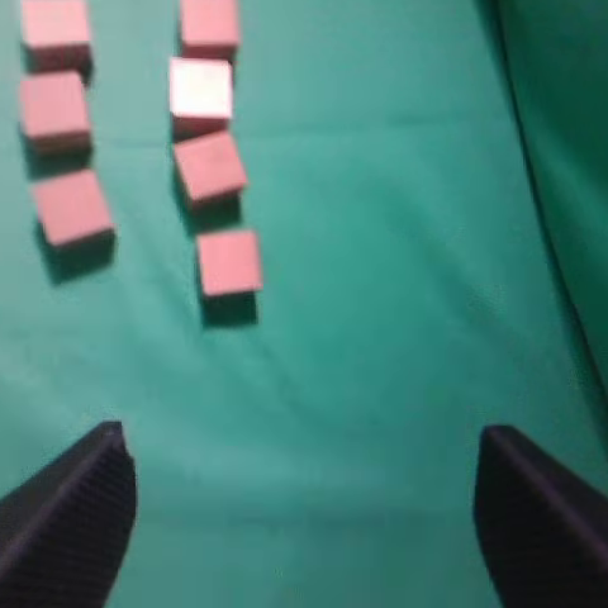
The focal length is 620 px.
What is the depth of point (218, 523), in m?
0.322
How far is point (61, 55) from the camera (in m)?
0.324
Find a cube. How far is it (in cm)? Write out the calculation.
Position in the image: (74, 207)
Opposite edges: (38, 219), (106, 199)
Size in the image = √((106 - 38)² + (219 - 199)²) = 71 px
True size ≈ 3.3 cm
Depth = focal length · true size / size in the image = 620 · 3.3 / 71 = 28.8 cm
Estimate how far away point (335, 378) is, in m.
0.347
